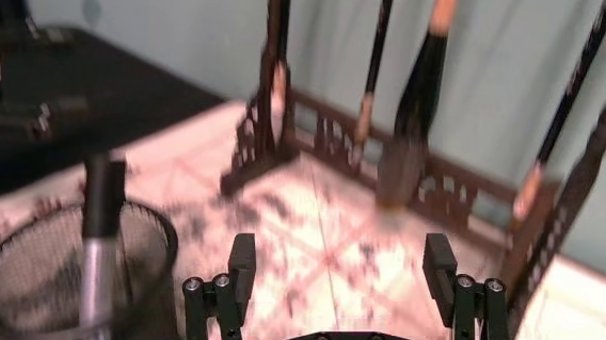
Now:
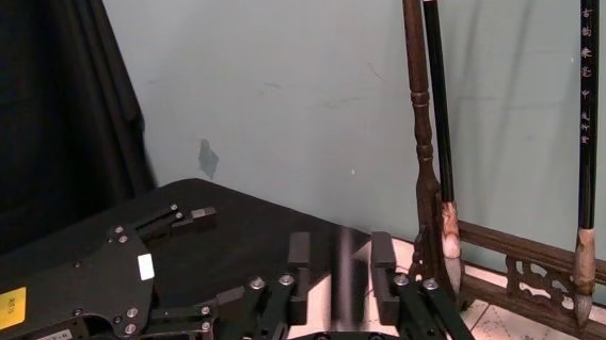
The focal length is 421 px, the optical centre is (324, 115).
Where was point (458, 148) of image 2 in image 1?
[315, 38]
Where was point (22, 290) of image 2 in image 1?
out of view
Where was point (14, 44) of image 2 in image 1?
out of view
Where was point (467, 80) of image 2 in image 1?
out of view
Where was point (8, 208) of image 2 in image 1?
out of view
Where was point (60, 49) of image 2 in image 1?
out of view
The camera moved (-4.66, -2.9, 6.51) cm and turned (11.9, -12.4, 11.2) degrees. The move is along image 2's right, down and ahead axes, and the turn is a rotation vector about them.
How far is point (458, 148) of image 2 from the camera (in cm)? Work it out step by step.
Match in image 1: (315, 38)
Lens distortion: small
With the camera's turn undone = (315, 38) rotated by (-11.9, 12.4, -11.2) degrees = (400, 120)
Parallax in x = 400 - 458 = -58 px
Pixels from centre = 400 - 324 = 76 px
Depth = (focal length · move right - pixels from centre · move ahead) / parallax = (421 · (-4.66) - 76 · 6.51) / (-58) = (-1961.86 - 494.76) / (-58) = -2456.62 / (-58) = 42.4 cm
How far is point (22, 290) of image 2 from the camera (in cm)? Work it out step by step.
Match in image 1: out of view, so can't triangulate
Depth ≈ 25.2 cm
